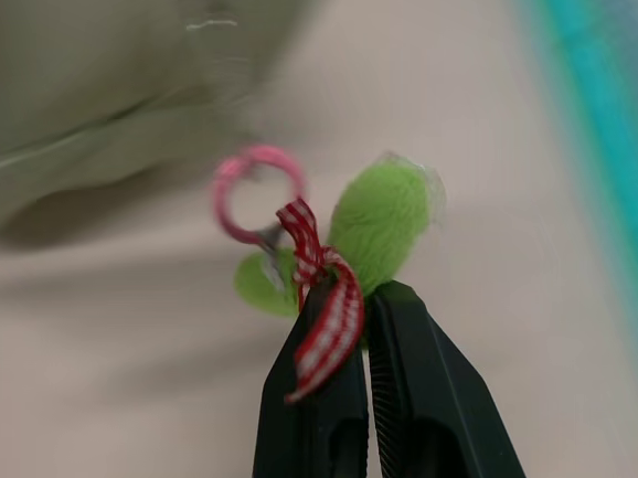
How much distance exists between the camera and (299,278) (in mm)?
93

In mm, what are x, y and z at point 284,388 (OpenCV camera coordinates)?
(-5, 22, 64)

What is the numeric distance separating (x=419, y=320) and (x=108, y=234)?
0.422ft

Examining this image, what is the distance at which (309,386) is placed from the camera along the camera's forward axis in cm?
6.3

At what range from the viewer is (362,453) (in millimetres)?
63

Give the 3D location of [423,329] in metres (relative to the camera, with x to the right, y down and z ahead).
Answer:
(0.017, 0.015, 0.072)

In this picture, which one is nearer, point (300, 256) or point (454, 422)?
point (454, 422)

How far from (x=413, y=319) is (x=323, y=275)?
2.1 cm

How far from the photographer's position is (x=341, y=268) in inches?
3.25

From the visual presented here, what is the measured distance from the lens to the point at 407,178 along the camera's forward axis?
0.305 feet

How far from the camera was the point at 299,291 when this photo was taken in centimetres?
11.0

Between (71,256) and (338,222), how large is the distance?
0.11m

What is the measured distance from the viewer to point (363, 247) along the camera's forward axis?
0.282 ft

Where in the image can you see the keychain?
(379, 219)

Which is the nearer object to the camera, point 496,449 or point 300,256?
point 496,449

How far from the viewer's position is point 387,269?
86 mm

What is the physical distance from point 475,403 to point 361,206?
0.139ft

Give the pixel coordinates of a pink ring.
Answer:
[258,193]
